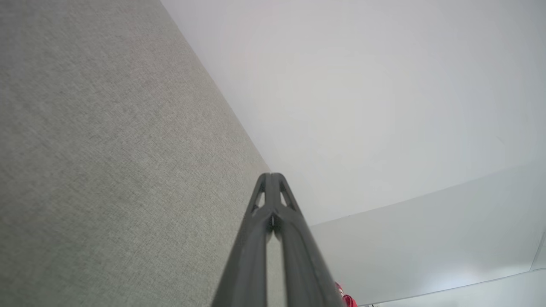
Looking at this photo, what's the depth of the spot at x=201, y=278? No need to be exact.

20 cm

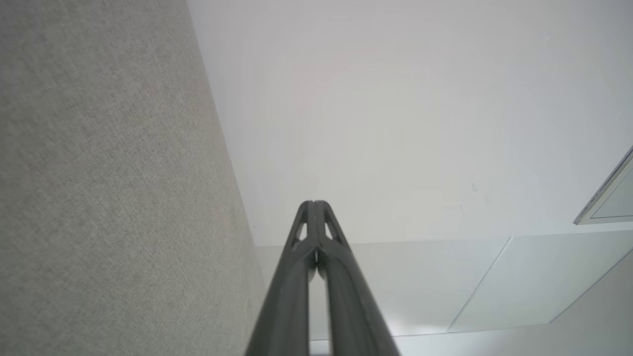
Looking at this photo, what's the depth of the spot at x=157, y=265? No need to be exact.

21 cm

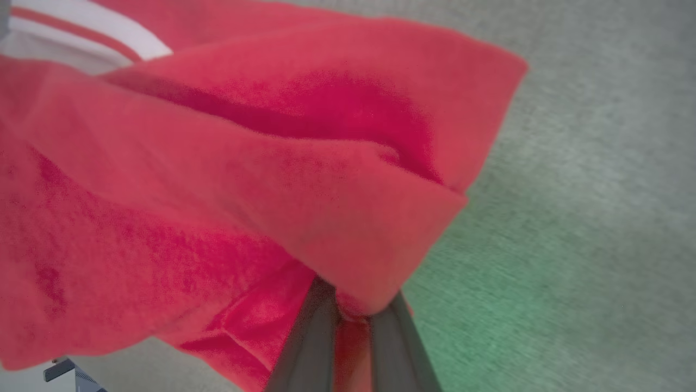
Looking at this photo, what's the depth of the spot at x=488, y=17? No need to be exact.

9 cm

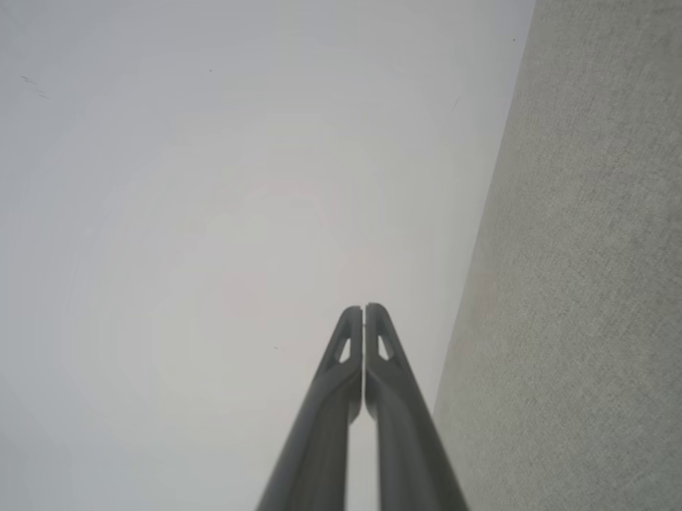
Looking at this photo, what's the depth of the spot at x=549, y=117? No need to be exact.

25 cm

